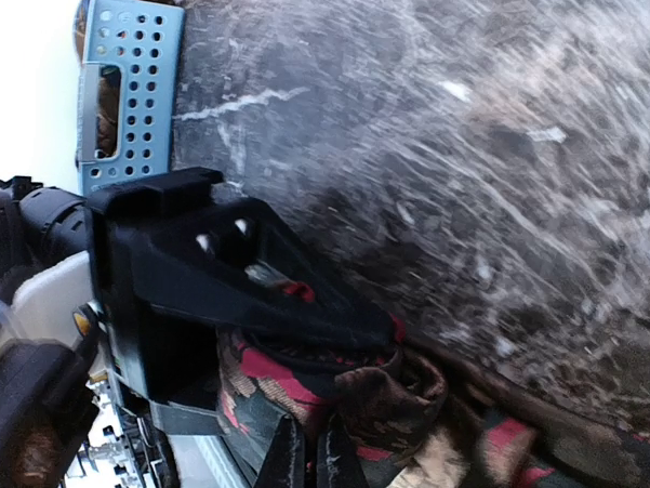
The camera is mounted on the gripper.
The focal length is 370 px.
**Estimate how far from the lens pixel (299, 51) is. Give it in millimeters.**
146 millimeters

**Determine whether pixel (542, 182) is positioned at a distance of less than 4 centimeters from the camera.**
no

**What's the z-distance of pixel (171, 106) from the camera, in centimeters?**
28.9 centimeters

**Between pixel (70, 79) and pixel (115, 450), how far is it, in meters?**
3.572 meters

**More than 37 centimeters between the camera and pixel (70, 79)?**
yes

